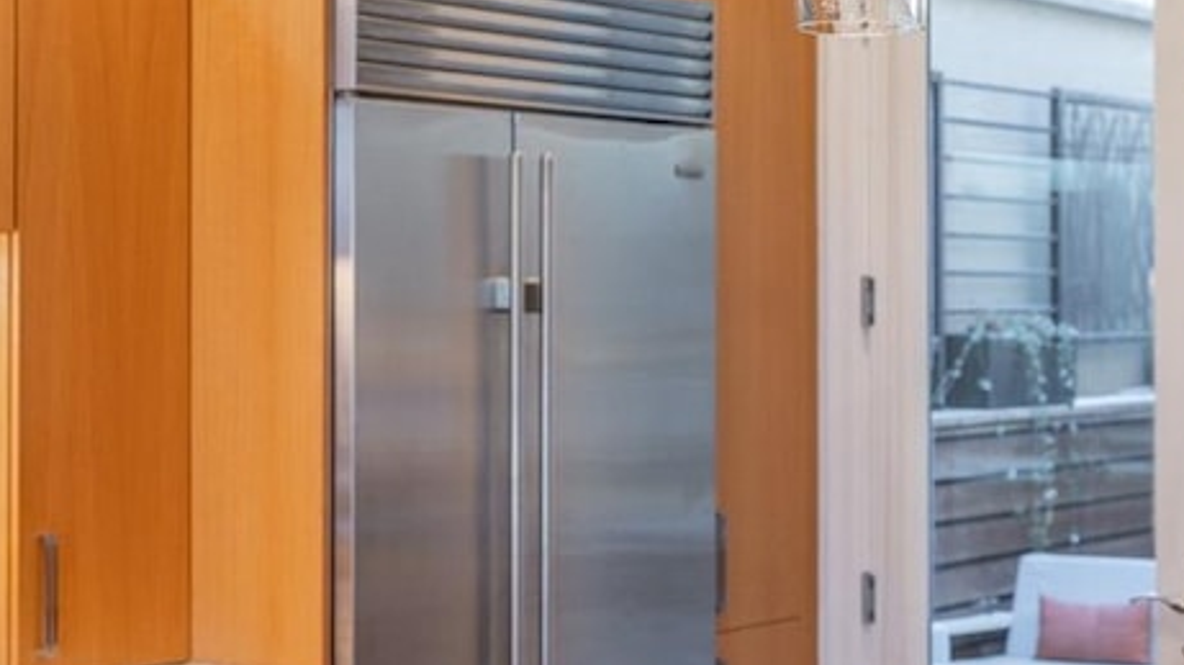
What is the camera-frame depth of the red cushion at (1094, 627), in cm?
442.6
